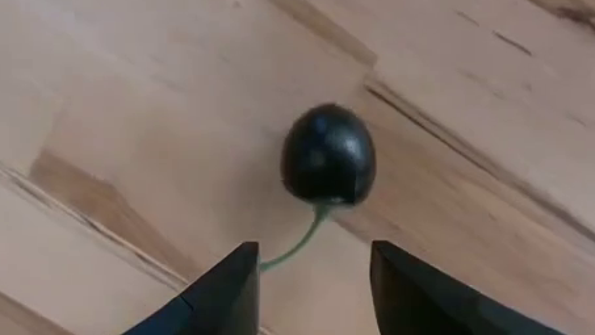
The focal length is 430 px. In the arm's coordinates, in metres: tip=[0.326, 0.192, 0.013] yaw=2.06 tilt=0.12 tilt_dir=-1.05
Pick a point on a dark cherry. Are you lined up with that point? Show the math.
Dark cherry: pixel (330, 154)
Going straight down, the gripper lands at: (322, 225)
Gap right in the picture ≈ 0.002 m
Gap up in the picture ≈ 0.026 m
Picture right, in the arm's axes = (cos(yaw), sin(yaw)) = (cos(2.06), sin(2.06)) = (-0.470, 0.883)
Picture up, in the arm's axes = (-sin(yaw), cos(yaw)) = (-0.883, -0.470)
Move = gap right × picture right + gap up × picture up = 0.002 × (-0.470, 0.883) + 0.026 × (-0.883, -0.470) = (-0.024, -0.010) m
Target = tip + move = (0.326, 0.192) + (-0.024, -0.010) = (0.302, 0.182) m
Length of the move = √((-0.024)² + (-0.010)²) = 0.026 m
Lined up (within 0.02 m)? 0.026 ≥ 0.02, so no
